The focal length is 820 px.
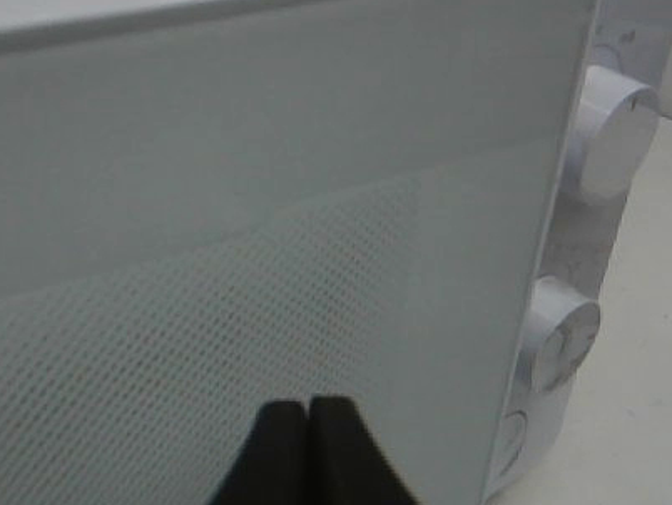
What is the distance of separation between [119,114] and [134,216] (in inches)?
0.68

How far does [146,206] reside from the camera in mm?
129

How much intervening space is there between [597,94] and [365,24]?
5.06 inches

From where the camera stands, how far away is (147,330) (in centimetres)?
14.1

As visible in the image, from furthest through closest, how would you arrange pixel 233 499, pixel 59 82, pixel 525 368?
pixel 525 368
pixel 59 82
pixel 233 499

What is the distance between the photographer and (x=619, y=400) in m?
0.431

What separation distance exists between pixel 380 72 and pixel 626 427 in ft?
1.068

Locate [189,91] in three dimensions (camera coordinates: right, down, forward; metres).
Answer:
(-0.022, -0.024, 0.123)

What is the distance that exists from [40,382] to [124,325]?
0.052ft

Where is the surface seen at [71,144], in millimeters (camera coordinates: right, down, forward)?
(-38, -15, 116)

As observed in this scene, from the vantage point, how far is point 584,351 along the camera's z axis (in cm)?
29.9

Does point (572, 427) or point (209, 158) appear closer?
point (209, 158)

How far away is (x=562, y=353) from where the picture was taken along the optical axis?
286 millimetres

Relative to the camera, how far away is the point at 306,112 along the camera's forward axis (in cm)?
13.8

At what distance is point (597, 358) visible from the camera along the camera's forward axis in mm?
456

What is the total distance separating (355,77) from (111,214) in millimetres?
47

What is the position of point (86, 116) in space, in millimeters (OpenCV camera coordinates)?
(-36, -19, 116)

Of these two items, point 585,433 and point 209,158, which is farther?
point 585,433

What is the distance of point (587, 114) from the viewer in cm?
24.1

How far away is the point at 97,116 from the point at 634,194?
21.86 inches

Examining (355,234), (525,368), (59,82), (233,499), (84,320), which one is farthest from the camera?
(525,368)

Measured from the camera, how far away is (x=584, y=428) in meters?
0.413

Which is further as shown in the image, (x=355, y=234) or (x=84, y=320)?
(x=355, y=234)
